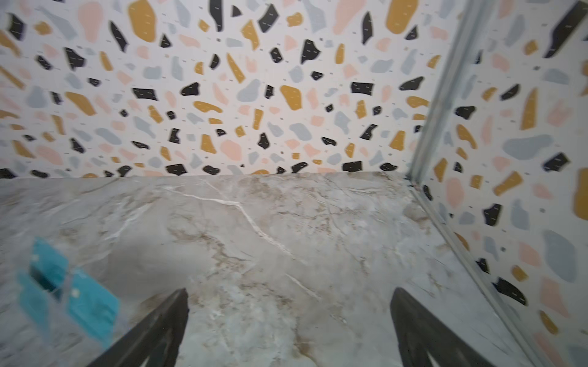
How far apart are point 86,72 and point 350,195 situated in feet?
2.12

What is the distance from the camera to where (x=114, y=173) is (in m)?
0.59

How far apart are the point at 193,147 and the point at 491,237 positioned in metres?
0.68

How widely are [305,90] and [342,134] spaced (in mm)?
138

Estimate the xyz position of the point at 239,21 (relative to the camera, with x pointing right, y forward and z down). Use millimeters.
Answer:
(-100, 407, -297)

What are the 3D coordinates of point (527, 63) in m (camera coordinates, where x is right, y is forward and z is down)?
(0.365, 0.317, -0.171)

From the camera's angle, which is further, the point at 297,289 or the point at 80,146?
the point at 80,146

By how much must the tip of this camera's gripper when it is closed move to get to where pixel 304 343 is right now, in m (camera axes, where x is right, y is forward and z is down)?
(0.019, 0.171, 0.145)

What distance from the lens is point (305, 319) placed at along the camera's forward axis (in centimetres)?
28.7

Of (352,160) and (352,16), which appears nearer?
(352,16)

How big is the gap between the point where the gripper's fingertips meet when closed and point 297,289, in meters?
0.25

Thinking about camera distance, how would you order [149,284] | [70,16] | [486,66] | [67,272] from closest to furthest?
[67,272]
[149,284]
[486,66]
[70,16]

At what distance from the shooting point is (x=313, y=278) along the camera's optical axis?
333 millimetres

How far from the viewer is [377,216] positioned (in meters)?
0.43

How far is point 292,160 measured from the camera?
569 mm

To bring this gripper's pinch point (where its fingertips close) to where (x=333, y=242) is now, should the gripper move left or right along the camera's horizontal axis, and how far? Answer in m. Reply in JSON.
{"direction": "right", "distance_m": 0.081}

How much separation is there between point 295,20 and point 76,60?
18.61 inches

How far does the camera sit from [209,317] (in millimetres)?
291

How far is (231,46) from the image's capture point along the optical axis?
1.410 feet

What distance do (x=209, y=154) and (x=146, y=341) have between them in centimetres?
54.0

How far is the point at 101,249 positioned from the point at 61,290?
171mm

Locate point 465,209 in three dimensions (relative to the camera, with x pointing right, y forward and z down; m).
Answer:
(0.362, 0.427, 0.054)

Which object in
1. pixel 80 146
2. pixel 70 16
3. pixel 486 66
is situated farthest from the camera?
pixel 80 146

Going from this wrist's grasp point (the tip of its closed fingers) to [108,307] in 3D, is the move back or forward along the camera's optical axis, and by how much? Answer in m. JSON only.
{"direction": "forward", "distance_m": 0.115}

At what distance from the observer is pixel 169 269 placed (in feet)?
1.15

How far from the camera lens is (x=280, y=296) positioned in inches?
12.27

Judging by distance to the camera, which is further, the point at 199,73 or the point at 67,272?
the point at 199,73
